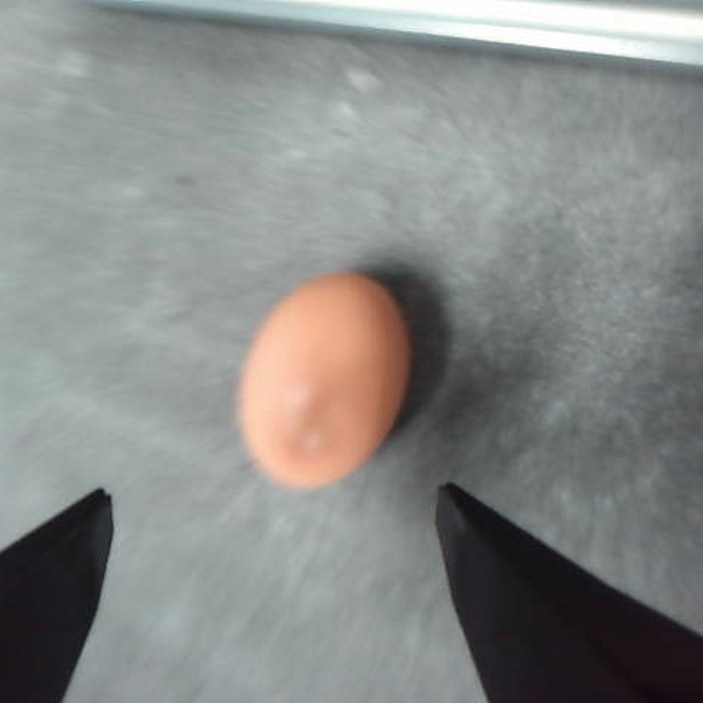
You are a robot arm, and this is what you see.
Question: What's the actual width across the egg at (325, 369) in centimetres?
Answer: approx. 4.4 centimeters

